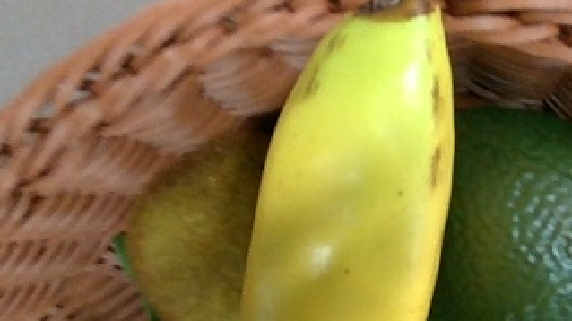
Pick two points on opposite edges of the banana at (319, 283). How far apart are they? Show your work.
True size ≈ 3.6 cm
Endpoints: (247, 273), (429, 299)
Size in the image = √((429 − 247)² + (299 − 273)²) = 184 px
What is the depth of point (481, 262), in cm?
14.9
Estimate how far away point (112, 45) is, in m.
0.14
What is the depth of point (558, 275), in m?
0.15
